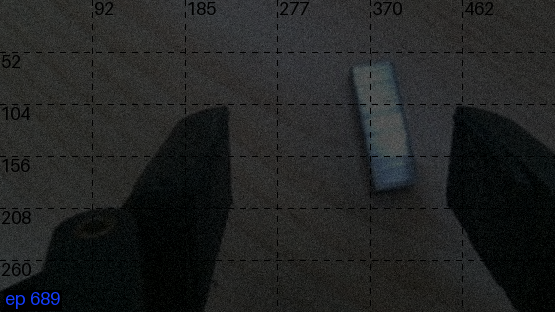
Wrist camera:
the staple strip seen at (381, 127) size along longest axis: 4 cm
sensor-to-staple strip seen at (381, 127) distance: 13 cm
